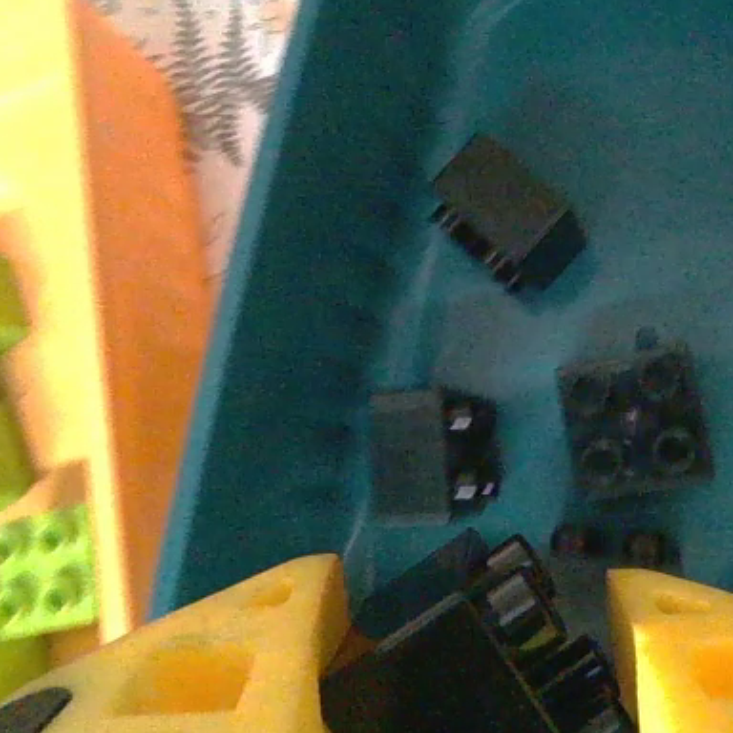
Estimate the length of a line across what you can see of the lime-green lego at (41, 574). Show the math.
True size ≈ 3.1 cm
Edges: (33, 518), (50, 631)
Size in pixels = √((50 - 33)² + (631 - 518)²) = 114 px
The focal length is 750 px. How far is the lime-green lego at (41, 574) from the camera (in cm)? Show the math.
Distance = focal length × true size / size in pixels = 750 × 3.1 / 114 = 20.4 cm
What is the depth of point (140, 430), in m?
0.167
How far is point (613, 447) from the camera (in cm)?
16.9
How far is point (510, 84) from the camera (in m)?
0.213
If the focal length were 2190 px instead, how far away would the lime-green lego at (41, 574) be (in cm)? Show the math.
Distance = focal length × true size / size in pixels = 2190 × 3.1 / 114 = 59.6 cm
